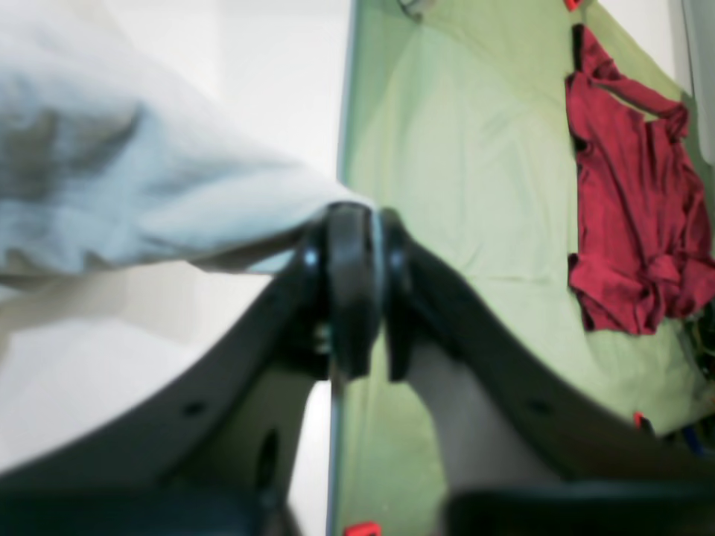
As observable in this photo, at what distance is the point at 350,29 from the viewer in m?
0.337

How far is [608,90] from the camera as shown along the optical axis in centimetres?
59.8

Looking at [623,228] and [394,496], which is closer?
[394,496]

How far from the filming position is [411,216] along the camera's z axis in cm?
34.7

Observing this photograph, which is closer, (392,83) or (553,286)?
(392,83)

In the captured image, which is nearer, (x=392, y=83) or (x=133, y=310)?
(x=133, y=310)

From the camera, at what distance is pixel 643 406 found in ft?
1.891

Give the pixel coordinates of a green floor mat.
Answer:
(474, 187)

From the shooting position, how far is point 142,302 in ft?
0.762

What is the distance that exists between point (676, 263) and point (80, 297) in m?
0.774

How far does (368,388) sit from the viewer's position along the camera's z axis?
0.993 feet

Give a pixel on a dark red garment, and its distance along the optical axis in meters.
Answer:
(630, 187), 0.630 meters

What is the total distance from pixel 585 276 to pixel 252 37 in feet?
1.455

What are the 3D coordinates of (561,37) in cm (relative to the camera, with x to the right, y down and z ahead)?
(27.5, -31.1, 53.9)

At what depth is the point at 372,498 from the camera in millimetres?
301

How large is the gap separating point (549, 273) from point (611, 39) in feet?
1.442

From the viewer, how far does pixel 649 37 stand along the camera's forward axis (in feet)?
2.408

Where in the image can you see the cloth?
(80, 171)

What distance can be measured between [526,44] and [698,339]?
59.5cm

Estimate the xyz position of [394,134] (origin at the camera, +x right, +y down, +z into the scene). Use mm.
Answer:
(31, -112, 343)
